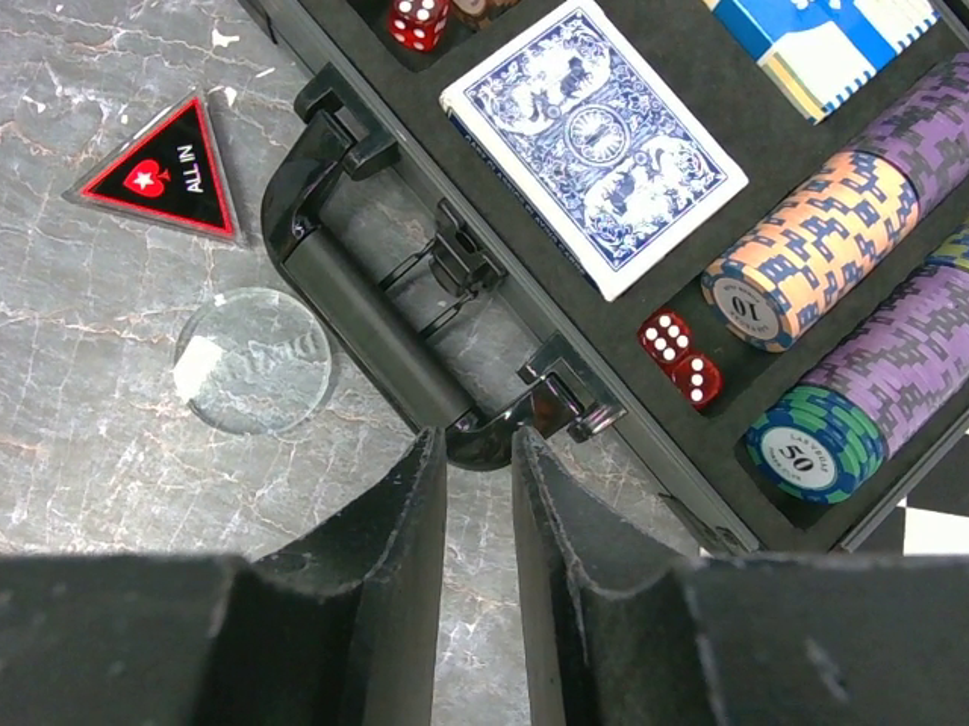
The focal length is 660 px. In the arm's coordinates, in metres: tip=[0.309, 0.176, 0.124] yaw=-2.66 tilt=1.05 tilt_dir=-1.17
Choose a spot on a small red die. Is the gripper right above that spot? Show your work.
Small red die: pixel (665, 331)
Spot straight below the gripper: (441, 450)
Offset right in the picture: about 0.074 m
Offset up in the picture: about 0.039 m
Picture right, in the arm's axes = (cos(yaw), sin(yaw)) = (cos(-2.66), sin(-2.66)) = (-0.886, -0.463)
Picture up, in the arm's axes = (-sin(yaw), cos(yaw)) = (0.463, -0.886)
Move = offset right * picture right + offset up * picture up = 0.074 * (-0.886, -0.463) + 0.039 * (0.463, -0.886) = (-0.048, -0.069) m
Goal = tip + move = (0.309, 0.176) + (-0.048, -0.069) = (0.261, 0.107) m
Distance to move = sqrt((-0.048)^2 + (-0.069)^2) = 0.084 m
Lined up (within 0.02 m)? 0.084 >= 0.02, so no
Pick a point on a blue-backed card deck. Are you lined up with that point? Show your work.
Blue-backed card deck: pixel (620, 173)
Spot straight below the gripper: (441, 450)
Offset right in the picture: about 0.054 m
Offset up in the picture: about 0.091 m
Picture right, in the arm's axes = (cos(yaw), sin(yaw)) = (cos(-2.66), sin(-2.66)) = (-0.886, -0.463)
Picture up, in the arm's axes = (-sin(yaw), cos(yaw)) = (0.463, -0.886)
Move = offset right * picture right + offset up * picture up = 0.054 * (-0.886, -0.463) + 0.091 * (0.463, -0.886) = (-0.006, -0.106) m
Goal = tip + move = (0.309, 0.176) + (-0.006, -0.106) = (0.303, 0.070) m
Distance to move = sqrt((-0.006)^2 + (-0.106)^2) = 0.106 m
Lined up (within 0.02 m)? 0.106 >= 0.02, so no
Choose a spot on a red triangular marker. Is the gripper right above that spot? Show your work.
Red triangular marker: pixel (156, 182)
Spot straight below the gripper: (441, 450)
Offset right in the picture: about -0.112 m
Offset up in the picture: about 0.103 m
Picture right, in the arm's axes = (cos(yaw), sin(yaw)) = (cos(-2.66), sin(-2.66)) = (-0.886, -0.463)
Picture up, in the arm's axes = (-sin(yaw), cos(yaw)) = (0.463, -0.886)
Move = offset right * picture right + offset up * picture up = -0.112 * (-0.886, -0.463) + 0.103 * (0.463, -0.886) = (0.147, -0.039) m
Goal = tip + move = (0.309, 0.176) + (0.147, -0.039) = (0.456, 0.137) m
Distance to move = sqrt(0.147^2 + (-0.039)^2) = 0.152 m
Lined up (within 0.02 m)? 0.152 >= 0.02, so no
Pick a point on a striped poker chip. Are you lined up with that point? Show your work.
Striped poker chip: pixel (830, 233)
Spot straight below the gripper: (441, 450)
Offset right in the picture: about 0.123 m
Offset up in the picture: about 0.070 m
Picture right, in the arm's axes = (cos(yaw), sin(yaw)) = (cos(-2.66), sin(-2.66)) = (-0.886, -0.463)
Picture up, in the arm's axes = (-sin(yaw), cos(yaw)) = (0.463, -0.886)
Move = offset right * picture right + offset up * picture up = 0.123 * (-0.886, -0.463) + 0.070 * (0.463, -0.886) = (-0.077, -0.119) m
Goal = tip + move = (0.309, 0.176) + (-0.077, -0.119) = (0.232, 0.057) m
Distance to move = sqrt((-0.077)^2 + (-0.119)^2) = 0.142 m
Lined up (within 0.02 m)? 0.142 >= 0.02, so no
